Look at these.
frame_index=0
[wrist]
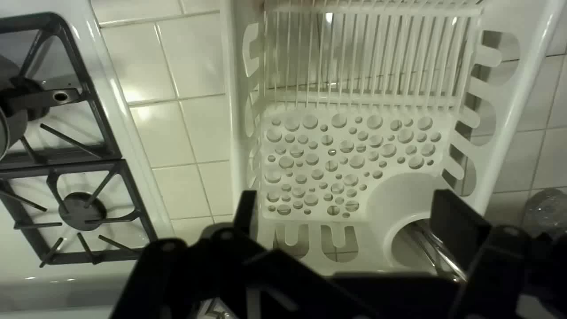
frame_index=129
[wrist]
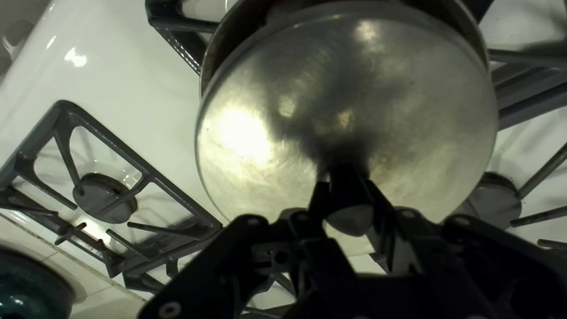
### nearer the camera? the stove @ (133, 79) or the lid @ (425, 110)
lid

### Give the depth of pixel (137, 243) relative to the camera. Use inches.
19.6

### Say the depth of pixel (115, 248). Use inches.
20.8

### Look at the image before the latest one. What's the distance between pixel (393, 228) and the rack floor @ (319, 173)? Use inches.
5.8

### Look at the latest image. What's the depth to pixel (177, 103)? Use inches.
12.5

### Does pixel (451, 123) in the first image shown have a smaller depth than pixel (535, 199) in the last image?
Nope

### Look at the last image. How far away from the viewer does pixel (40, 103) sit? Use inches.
13.6

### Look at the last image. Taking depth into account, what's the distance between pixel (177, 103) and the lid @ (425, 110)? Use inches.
9.6

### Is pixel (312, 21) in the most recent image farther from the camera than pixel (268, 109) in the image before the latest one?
Nope

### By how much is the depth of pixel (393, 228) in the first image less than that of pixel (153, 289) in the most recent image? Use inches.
3.8

